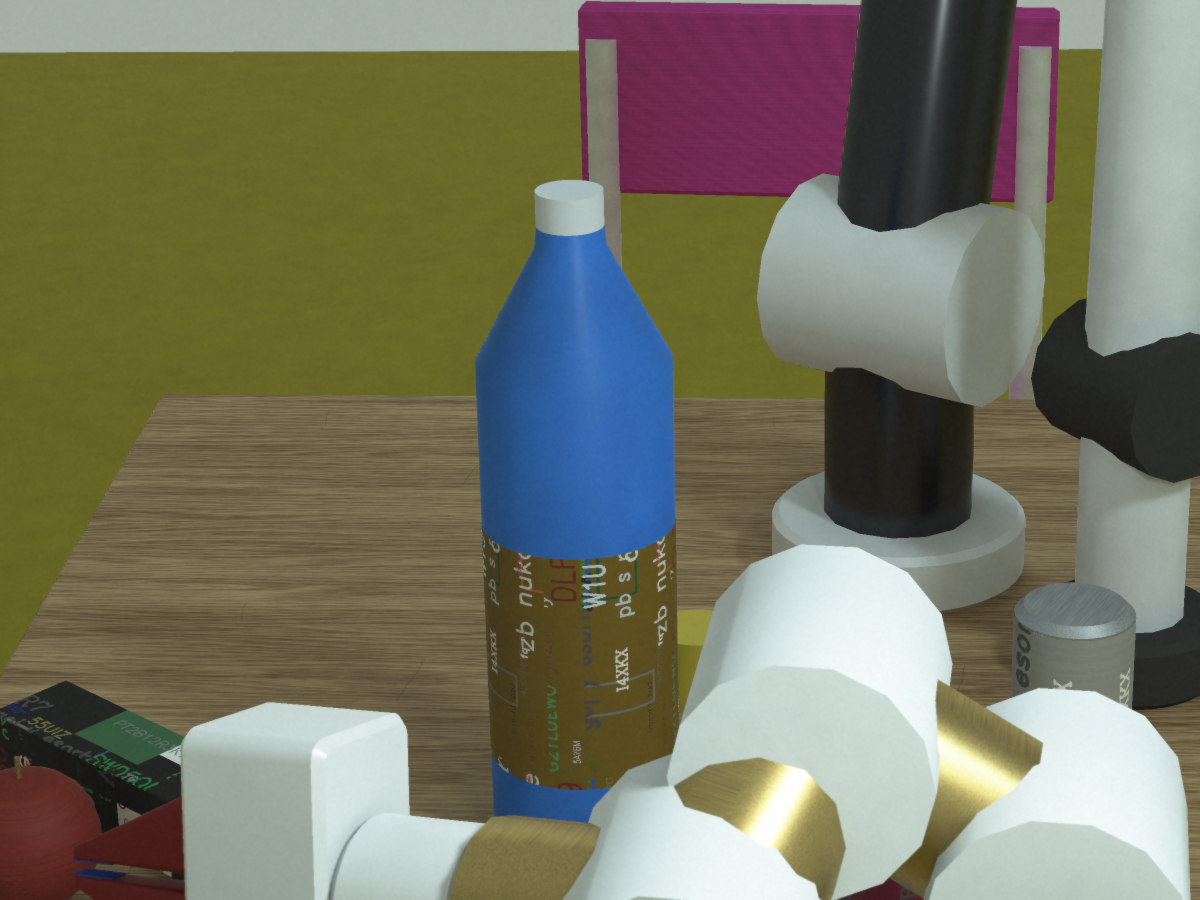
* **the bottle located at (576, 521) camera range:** 1.3 metres
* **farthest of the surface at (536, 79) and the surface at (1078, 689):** the surface at (536, 79)
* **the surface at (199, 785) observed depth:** 1.0 metres
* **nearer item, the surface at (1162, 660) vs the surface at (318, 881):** the surface at (318, 881)
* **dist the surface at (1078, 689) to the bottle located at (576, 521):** 0.2 metres
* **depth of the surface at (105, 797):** 1.4 metres
